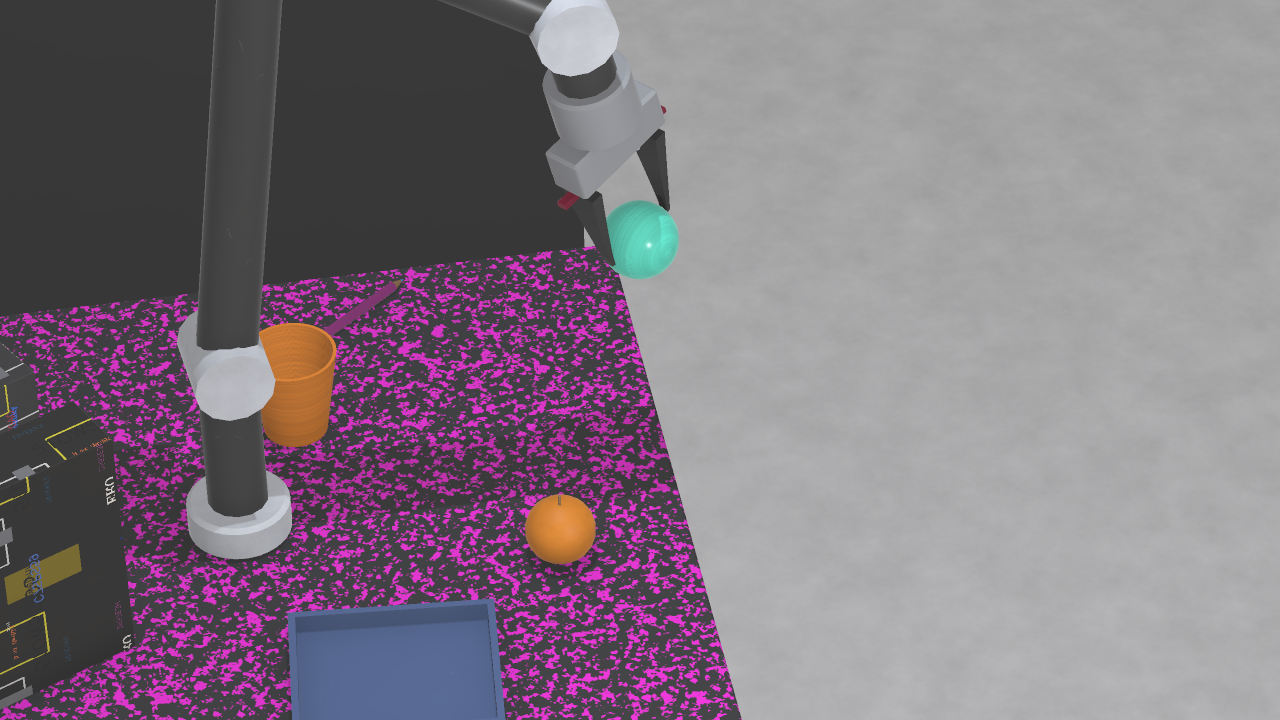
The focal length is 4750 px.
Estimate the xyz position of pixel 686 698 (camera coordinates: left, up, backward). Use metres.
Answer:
(-0.038, -0.277, -3.894)

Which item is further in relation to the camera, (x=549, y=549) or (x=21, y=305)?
(x=21, y=305)

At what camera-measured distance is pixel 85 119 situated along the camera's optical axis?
14.624ft

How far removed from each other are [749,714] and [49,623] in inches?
47.20

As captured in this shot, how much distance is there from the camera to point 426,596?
13.103 ft

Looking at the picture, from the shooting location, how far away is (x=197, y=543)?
4038mm

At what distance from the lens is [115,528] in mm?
3863

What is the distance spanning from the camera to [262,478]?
4015mm

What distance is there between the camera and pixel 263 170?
149.99 inches

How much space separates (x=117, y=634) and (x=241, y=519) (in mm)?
159

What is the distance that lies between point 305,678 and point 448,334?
46.2 cm

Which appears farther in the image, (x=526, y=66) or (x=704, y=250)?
(x=704, y=250)

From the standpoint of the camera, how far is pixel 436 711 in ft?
12.735

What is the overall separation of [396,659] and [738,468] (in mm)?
1318

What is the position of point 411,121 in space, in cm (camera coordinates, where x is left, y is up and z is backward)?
(21.8, 22.7, -452.5)

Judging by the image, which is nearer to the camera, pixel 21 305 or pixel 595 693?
pixel 595 693

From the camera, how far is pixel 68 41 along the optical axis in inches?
173.17

